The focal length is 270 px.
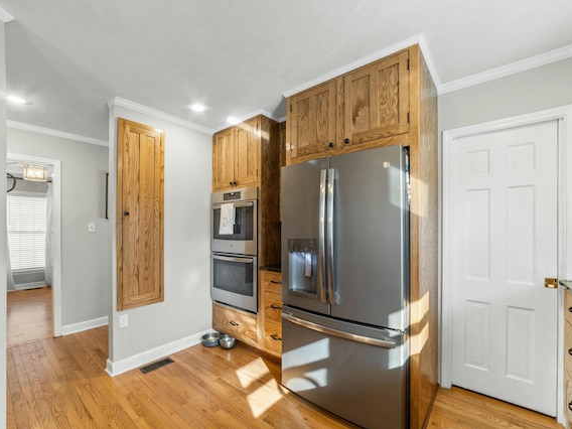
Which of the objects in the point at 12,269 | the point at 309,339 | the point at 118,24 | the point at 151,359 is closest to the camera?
the point at 118,24

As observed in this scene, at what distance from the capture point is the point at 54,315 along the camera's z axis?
10.5 ft

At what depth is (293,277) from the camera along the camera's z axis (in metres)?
2.06

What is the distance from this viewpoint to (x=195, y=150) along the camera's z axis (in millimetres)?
3140

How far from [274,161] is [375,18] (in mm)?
1608

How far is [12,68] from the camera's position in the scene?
199 cm

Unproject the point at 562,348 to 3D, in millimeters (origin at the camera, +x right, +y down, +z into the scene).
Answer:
(1829, 889, 1783)

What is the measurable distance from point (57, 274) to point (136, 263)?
5.00ft

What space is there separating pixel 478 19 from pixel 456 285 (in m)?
1.81

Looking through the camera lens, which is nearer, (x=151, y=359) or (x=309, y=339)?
(x=309, y=339)

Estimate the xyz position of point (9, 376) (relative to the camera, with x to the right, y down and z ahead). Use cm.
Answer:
(-243, 142, 235)

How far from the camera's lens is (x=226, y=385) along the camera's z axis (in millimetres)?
2208

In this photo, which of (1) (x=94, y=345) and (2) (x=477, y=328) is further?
(1) (x=94, y=345)

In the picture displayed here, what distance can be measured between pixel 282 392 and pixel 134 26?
8.82 feet

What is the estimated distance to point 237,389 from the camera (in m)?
2.15

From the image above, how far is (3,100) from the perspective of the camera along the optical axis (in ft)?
4.82

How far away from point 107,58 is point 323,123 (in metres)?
1.59

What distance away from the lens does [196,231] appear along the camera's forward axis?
3133mm

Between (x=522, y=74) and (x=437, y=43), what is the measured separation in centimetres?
76

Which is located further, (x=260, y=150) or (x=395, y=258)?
(x=260, y=150)

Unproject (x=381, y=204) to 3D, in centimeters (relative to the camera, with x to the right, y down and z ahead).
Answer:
(58, -6, 163)

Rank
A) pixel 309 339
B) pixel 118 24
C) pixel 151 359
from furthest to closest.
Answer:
pixel 151 359 > pixel 309 339 > pixel 118 24

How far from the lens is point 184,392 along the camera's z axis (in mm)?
2119
